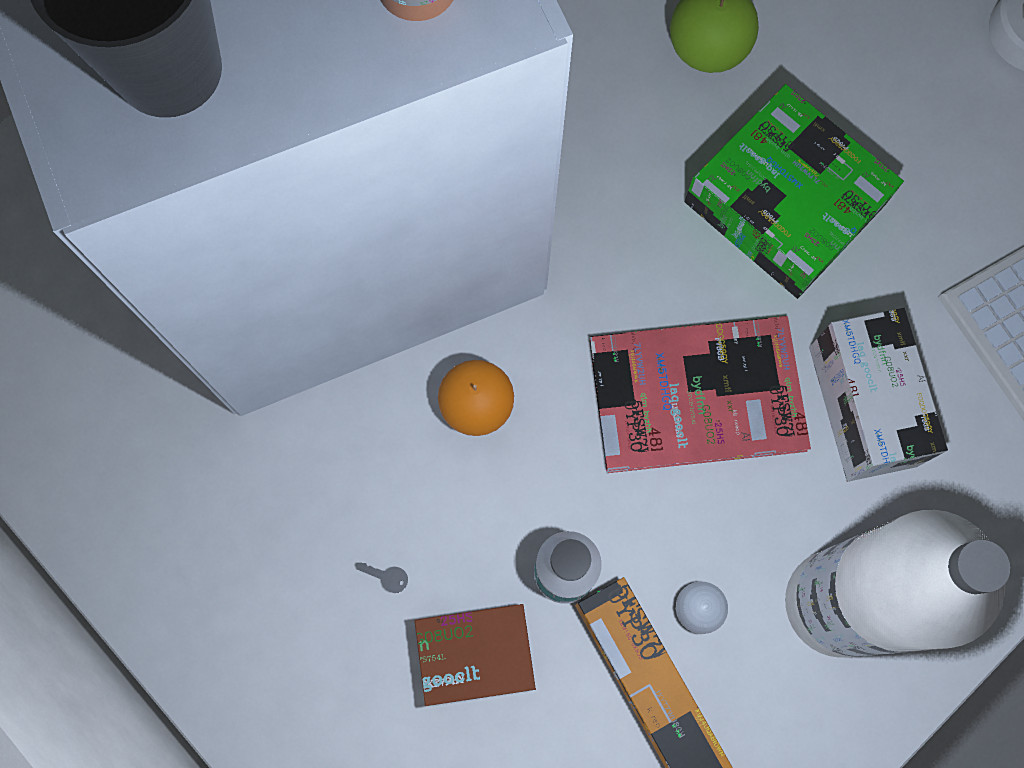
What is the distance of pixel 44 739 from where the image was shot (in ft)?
2.372

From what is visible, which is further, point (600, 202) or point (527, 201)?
point (600, 202)

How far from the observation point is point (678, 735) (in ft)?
3.044

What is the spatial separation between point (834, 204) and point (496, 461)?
0.362 m

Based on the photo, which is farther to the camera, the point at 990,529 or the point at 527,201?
the point at 990,529

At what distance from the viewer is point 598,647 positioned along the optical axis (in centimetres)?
97.7

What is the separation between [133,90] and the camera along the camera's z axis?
592 millimetres

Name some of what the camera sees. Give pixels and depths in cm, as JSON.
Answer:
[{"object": "box", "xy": [791, 190], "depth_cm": 101.9}, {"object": "key", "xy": [387, 576], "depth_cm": 98.8}]

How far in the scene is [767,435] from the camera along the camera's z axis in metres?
1.010

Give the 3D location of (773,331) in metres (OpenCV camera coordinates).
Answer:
(0.226, -0.045, 1.033)

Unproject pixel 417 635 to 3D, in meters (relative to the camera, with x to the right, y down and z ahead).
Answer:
(-0.075, 0.201, 0.951)

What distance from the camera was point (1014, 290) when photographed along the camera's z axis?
40.88 inches

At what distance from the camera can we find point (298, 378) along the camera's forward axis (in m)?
0.992

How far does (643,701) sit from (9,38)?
64.3 cm

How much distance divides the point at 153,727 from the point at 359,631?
0.580 ft

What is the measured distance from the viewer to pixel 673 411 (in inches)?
39.94

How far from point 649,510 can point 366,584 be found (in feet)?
0.803
